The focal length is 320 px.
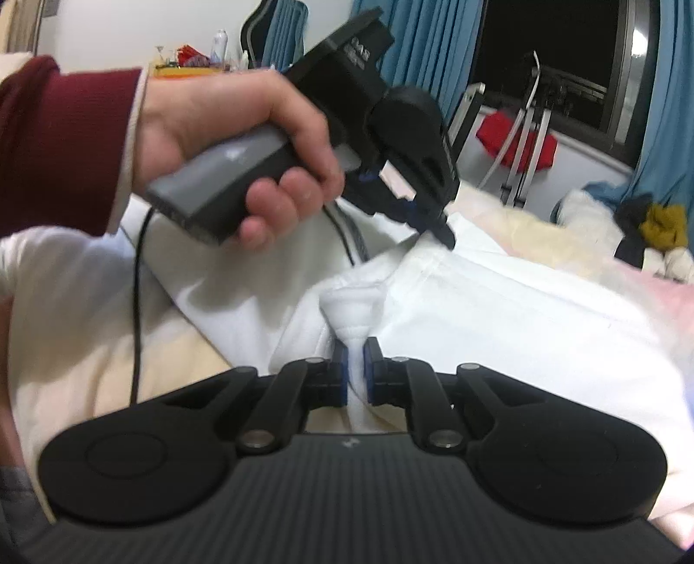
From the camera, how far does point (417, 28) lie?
1277mm

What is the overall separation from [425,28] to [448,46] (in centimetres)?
16.3

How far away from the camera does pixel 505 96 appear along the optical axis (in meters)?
1.318

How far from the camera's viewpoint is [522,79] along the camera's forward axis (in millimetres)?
1281

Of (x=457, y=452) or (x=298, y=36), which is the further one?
(x=298, y=36)

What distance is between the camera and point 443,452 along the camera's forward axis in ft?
0.177

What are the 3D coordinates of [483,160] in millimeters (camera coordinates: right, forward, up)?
(597, 1372, 529)

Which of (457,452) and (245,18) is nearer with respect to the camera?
(457,452)

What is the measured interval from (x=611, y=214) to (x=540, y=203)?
453 mm

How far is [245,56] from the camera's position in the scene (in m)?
1.294

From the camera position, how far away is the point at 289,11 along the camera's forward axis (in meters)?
1.327

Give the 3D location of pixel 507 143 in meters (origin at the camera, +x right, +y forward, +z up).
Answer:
(0.594, 1.102, 0.512)

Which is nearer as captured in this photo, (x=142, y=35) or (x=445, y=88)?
(x=142, y=35)

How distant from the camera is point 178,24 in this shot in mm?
918

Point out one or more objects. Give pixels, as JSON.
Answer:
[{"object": "maroon sleeve", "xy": [60, 143]}]

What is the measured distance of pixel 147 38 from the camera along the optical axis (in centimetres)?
83.4

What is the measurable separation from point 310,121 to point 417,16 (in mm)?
1692

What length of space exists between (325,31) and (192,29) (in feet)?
2.856
